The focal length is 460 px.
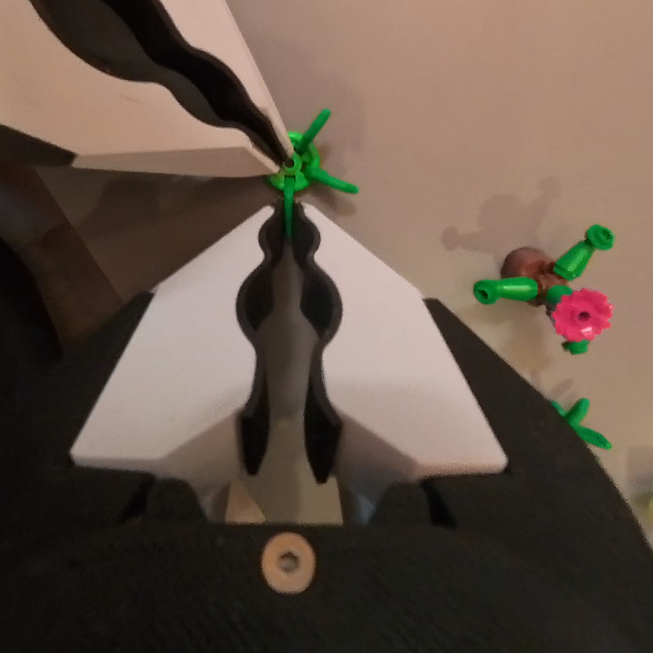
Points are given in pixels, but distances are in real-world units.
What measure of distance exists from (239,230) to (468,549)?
82mm

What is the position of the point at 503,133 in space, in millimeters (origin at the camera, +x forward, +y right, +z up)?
(140, 56, 62)

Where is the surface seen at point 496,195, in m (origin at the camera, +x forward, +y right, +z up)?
(0.149, 0.055, 0.044)

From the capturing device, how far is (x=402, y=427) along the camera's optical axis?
73 millimetres

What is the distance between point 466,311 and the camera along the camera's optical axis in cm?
16.9

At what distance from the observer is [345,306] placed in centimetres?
9.3

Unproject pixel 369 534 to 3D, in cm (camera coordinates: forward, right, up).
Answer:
(5.8, 0.5, -2.3)

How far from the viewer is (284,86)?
0.13m

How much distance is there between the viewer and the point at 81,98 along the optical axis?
83 mm

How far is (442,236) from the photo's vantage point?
15.6cm

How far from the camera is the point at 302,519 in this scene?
0.21 m

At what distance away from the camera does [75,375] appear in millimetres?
76

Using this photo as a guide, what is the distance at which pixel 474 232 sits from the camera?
15.5 centimetres
